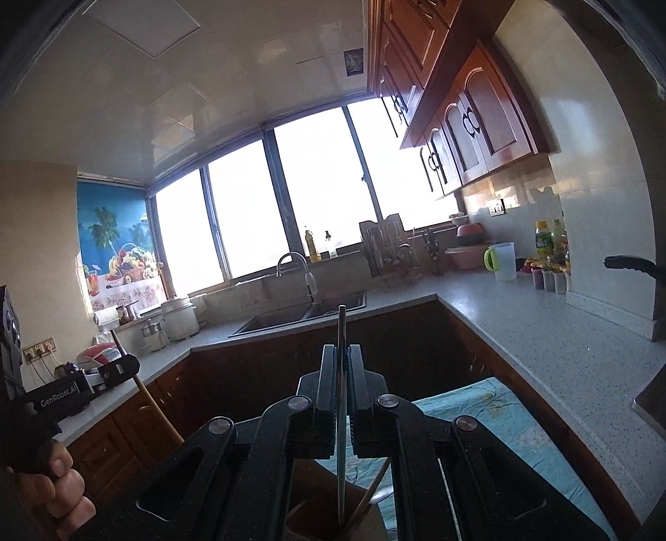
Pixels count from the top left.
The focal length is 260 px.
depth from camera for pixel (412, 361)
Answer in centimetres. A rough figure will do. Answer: Roughly 120 cm
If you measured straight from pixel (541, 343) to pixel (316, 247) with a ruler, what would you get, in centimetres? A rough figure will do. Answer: Roughly 148 cm
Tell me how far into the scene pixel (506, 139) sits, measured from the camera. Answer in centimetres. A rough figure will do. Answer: Roughly 59 cm
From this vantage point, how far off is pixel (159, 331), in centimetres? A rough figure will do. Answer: Roughly 148 cm
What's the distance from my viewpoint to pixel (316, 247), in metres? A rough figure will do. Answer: Roughly 1.74 m
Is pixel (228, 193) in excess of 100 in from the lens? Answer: No
